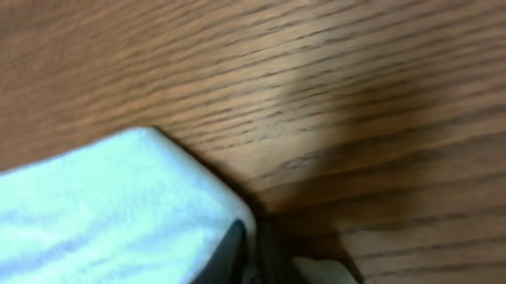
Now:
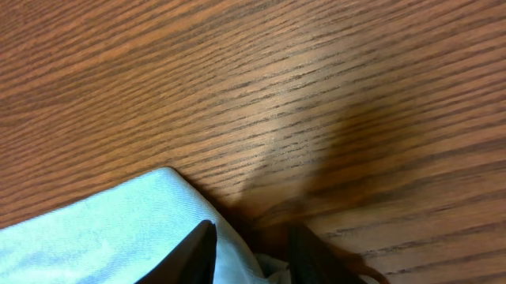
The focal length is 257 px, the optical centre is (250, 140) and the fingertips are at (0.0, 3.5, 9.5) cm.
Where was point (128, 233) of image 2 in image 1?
[108, 197]
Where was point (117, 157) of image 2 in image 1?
[103, 96]
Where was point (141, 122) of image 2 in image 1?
[133, 54]
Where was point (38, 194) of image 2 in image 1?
[12, 136]
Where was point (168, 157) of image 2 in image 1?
[163, 98]
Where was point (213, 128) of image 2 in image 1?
[220, 64]
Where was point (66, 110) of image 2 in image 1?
[44, 36]
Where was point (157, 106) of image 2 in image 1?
[152, 34]
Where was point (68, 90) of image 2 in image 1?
[44, 11]
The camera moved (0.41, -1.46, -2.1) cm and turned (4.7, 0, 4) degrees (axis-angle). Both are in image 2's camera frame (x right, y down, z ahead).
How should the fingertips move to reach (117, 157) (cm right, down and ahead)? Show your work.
Match in image 1: (103, 96)
Lens distortion: small
Corrected for the turn = (103, 96) rotated by (-4.7, 0, -4) degrees = (102, 128)
Shift in y = 128 - 157 = -29 px
Pixels from centre = 128 - 140 = -12 px
Depth = (focal length * move down - pixels from centre * move ahead) / shift = (257 * (-1.46) - (-12) * (-2.1)) / (-29) = (-375.22 - 25.2) / (-29) = -400.42 / (-29) = 13.8 cm
Right of the camera = (x - centre x) * depth / focal length = (117 - 250) * 13.8 / 257 = -7.1 cm
Down from the camera = (y - centre y) * depth / focal length = (157 - 140) * 13.8 / 257 = 0.9 cm
Offset = (right, down, depth) - fingertips = (-7.1, 0.9, 13.8) - (0.0, 3.5, 9.5) = (-7.1, -2.6, 4.3) cm
Would closing now pinch that exact spot? no
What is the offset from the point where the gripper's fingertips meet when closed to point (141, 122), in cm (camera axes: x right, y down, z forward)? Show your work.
Match in image 1: (133, 54)
Lens distortion: small
Corrected for the turn = (133, 54) rotated by (-4.7, 0, -4) degrees = (131, 85)
Shift in y = 85 - 122 = -37 px
Pixels from centre = 85 - 140 = -55 px
Depth = (focal length * move down - pixels from centre * move ahead) / shift = (257 * (-1.46) - (-55) * (-2.1)) / (-37) = (-375.22 - 115.5) / (-37) = -490.72 / (-37) = 13.3 cm
Right of the camera = (x - centre x) * depth / focal length = (141 - 250) * 13.3 / 257 = -5.6 cm
Down from the camera = (y - centre y) * depth / focal length = (122 - 140) * 13.3 / 257 = -0.9 cm
Offset = (right, down, depth) - fingertips = (-5.6, -0.9, 13.3) - (0.0, 3.5, 9.5) = (-5.6, -4.4, 3.8) cm
Would closing now pinch that exact spot? no
